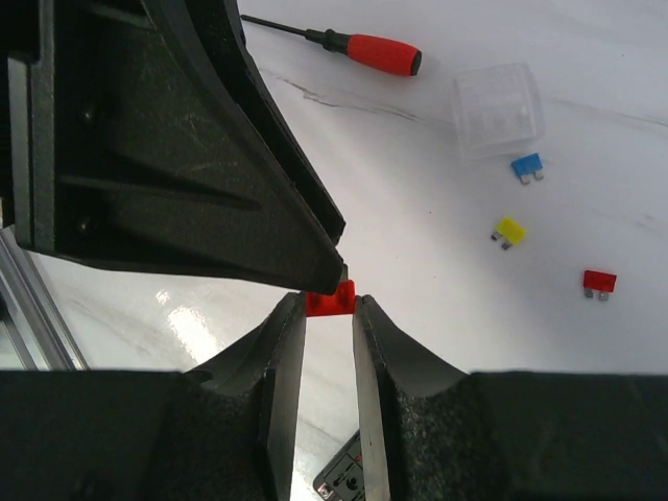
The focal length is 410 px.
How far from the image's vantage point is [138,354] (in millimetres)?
322

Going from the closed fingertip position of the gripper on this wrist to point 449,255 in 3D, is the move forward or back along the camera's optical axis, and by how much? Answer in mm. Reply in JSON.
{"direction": "forward", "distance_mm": 145}

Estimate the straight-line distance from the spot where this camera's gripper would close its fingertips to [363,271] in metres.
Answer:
0.16

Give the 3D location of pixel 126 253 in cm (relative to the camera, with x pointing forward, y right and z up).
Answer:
(11.2, -5.8, 0.0)

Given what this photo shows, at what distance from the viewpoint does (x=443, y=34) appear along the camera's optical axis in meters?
0.32

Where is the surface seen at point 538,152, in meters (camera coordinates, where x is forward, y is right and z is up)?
(0.295, 0.146, 0.073)

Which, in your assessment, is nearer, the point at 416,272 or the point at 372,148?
the point at 416,272

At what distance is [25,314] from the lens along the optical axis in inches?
13.62

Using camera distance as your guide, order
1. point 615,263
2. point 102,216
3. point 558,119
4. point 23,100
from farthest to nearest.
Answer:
point 558,119 → point 615,263 → point 102,216 → point 23,100

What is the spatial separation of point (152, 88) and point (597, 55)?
32.6cm

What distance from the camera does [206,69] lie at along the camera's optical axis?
3.98 inches

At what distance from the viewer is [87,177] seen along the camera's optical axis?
10.2cm

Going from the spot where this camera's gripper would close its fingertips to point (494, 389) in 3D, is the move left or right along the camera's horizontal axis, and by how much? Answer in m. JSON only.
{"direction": "right", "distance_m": 0.019}

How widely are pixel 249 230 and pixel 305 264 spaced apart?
19 millimetres

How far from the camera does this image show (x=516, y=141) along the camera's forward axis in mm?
299

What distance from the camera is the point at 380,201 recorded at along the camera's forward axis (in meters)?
0.31

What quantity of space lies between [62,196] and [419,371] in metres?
0.10

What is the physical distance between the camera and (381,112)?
32.1cm

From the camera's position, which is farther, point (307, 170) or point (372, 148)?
point (372, 148)

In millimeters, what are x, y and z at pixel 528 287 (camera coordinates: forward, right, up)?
(282, 132, -24)

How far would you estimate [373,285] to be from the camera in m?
0.30

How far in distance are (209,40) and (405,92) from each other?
23.7 centimetres

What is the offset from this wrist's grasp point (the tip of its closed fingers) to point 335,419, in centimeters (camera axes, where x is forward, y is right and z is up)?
(14.0, 0.5, -9.9)

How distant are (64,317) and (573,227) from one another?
15.97 inches

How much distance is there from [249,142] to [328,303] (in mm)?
64

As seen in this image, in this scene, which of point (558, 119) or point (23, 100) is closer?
point (23, 100)

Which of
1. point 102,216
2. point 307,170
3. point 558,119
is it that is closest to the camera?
point 102,216
